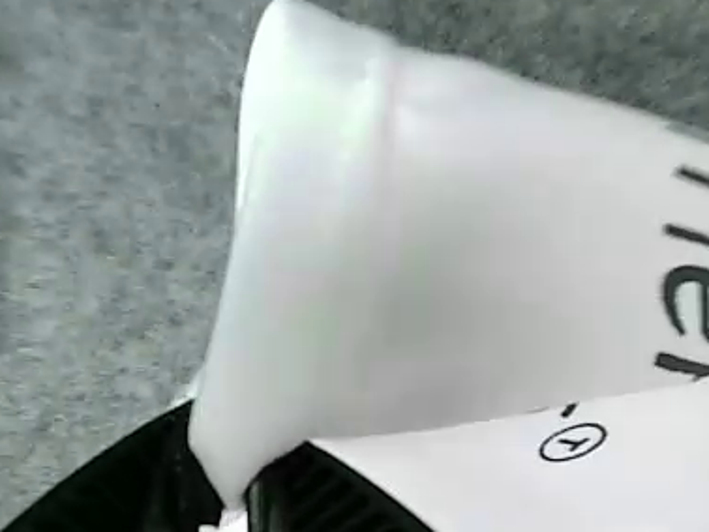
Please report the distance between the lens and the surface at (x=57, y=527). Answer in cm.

I'd estimate 9.7 centimeters.

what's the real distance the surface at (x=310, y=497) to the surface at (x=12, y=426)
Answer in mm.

~93 millimeters

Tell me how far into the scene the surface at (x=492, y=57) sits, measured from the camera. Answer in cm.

Roughly 14.5 centimeters from the viewpoint.

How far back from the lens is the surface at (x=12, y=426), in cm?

The camera is 17.4 centimeters from the surface at (x=12, y=426).

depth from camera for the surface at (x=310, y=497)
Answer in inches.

The camera is 4.3 inches from the surface at (x=310, y=497).

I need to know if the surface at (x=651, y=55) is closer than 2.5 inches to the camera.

no

